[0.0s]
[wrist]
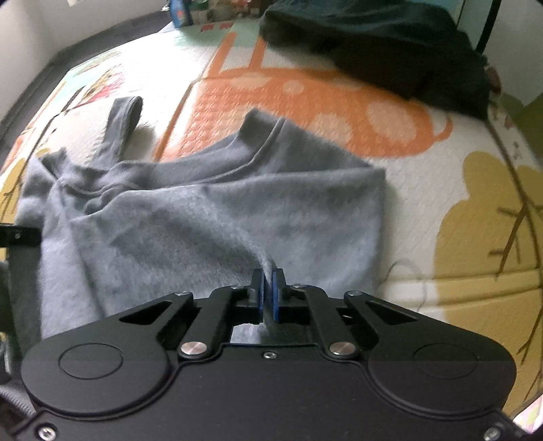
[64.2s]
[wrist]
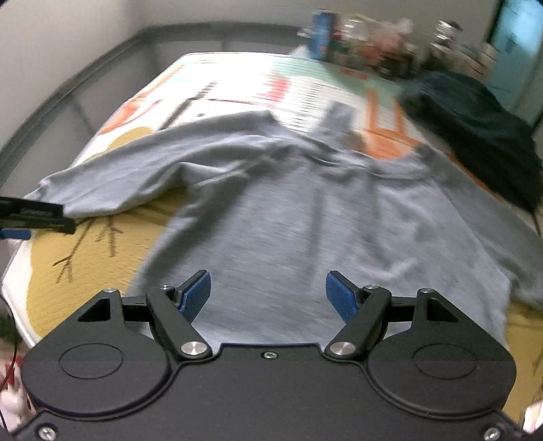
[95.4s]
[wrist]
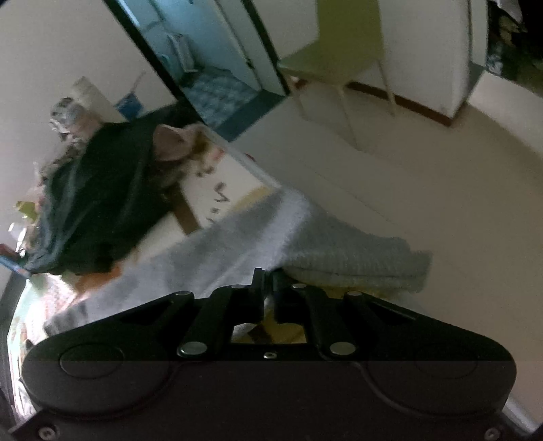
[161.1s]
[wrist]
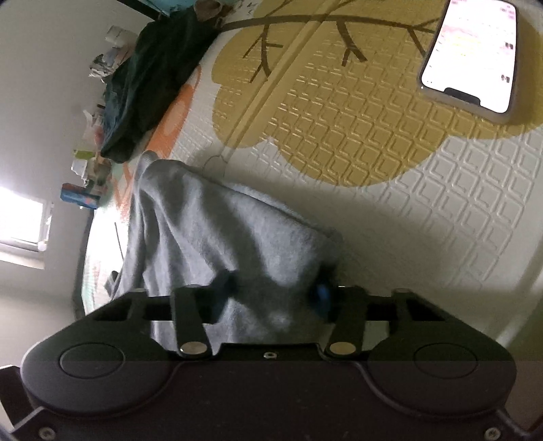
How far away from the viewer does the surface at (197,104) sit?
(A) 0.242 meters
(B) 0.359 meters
B
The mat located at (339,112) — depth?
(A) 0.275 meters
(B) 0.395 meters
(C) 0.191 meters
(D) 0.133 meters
C
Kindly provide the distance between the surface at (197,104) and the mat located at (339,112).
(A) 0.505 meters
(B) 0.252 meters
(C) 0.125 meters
B
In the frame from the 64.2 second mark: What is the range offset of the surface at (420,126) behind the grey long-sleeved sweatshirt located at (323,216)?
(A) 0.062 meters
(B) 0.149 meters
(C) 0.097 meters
B
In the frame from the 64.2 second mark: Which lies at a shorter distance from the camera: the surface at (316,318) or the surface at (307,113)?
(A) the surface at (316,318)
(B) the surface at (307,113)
A
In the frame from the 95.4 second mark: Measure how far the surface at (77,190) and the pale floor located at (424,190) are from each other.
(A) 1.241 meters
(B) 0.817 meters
A
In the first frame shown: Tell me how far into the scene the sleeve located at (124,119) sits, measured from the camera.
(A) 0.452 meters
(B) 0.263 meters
B
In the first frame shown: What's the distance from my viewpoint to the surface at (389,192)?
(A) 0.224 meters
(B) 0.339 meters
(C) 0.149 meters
A
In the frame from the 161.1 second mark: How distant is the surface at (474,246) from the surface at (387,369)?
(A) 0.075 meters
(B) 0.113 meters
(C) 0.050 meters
B
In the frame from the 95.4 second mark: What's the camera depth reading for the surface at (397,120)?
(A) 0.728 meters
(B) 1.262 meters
B
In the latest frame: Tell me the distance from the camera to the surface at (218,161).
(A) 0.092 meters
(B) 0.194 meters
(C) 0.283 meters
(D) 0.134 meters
C
